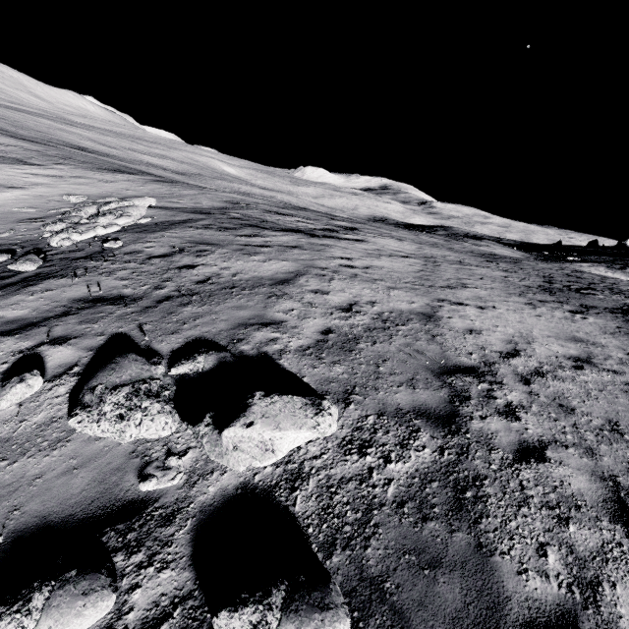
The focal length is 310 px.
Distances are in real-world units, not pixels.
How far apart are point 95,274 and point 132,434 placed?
636 cm

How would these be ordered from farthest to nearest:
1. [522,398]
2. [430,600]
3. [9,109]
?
[9,109]
[522,398]
[430,600]

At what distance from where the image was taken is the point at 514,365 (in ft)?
22.6

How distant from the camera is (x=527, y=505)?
3.69m

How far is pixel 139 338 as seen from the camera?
621 centimetres

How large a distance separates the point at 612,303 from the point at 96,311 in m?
20.5

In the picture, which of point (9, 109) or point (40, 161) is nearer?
point (40, 161)

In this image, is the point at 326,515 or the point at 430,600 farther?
the point at 326,515

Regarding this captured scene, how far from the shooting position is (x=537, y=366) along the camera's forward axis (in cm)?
708

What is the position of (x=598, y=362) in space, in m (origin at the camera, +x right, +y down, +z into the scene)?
(7.25, 1.22, 8.04)

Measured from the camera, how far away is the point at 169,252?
404 inches

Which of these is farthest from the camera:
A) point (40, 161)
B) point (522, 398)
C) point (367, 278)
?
point (40, 161)

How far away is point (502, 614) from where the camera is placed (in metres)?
2.74

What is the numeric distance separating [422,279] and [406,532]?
9.82 m

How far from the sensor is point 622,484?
13.8ft

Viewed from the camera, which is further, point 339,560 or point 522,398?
point 522,398

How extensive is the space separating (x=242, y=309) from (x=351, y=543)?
531cm

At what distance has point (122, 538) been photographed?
10.8 feet

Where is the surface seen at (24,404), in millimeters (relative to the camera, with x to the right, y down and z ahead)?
(-4520, 1400, 4895)

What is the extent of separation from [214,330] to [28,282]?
19.2 ft

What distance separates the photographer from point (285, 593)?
2.74 metres

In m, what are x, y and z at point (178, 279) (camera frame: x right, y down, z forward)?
(-3.84, -0.98, 8.88)

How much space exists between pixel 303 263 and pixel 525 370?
22.5 ft
